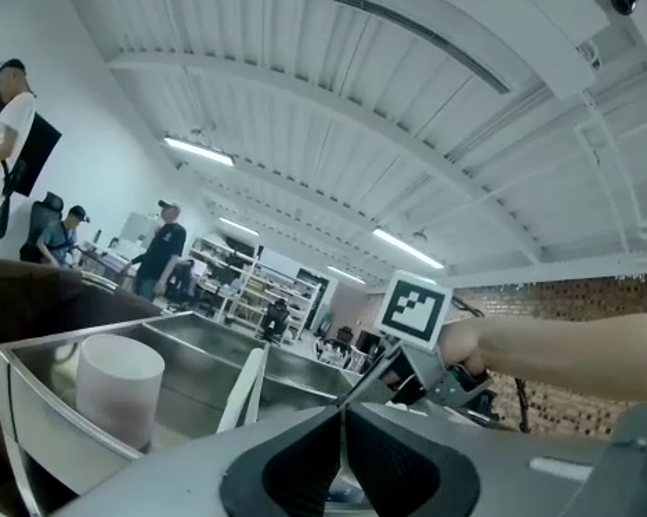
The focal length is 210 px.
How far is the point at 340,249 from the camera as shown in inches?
158.24

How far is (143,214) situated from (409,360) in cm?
441.0

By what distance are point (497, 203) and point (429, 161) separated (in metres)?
0.880

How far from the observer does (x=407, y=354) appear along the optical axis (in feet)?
0.616

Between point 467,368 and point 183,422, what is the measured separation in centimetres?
40.5

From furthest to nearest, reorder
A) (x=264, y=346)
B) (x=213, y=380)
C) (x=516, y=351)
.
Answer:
1. (x=264, y=346)
2. (x=213, y=380)
3. (x=516, y=351)

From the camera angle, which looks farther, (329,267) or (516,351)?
(329,267)

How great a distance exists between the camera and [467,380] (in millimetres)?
179

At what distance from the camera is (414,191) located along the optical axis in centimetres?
229.0

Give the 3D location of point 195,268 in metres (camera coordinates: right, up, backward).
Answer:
(-2.628, -0.152, -3.946)

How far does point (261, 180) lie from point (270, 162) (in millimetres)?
322

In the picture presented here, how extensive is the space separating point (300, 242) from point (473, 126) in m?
3.427

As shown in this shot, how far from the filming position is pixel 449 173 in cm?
167.9

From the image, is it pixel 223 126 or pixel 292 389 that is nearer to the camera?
pixel 292 389

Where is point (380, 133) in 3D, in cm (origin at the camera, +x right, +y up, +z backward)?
(46.5, 106.2, -162.5)

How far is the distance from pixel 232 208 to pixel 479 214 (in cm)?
434.4

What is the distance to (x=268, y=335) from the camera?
3.640 meters

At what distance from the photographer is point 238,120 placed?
7.673 ft

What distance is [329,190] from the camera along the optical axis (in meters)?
3.042

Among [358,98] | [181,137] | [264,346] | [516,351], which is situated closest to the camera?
[516,351]

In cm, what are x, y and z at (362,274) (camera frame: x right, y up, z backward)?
(78.0, -30.8, -407.2)

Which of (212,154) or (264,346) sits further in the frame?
(212,154)

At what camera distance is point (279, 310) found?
3.643 metres
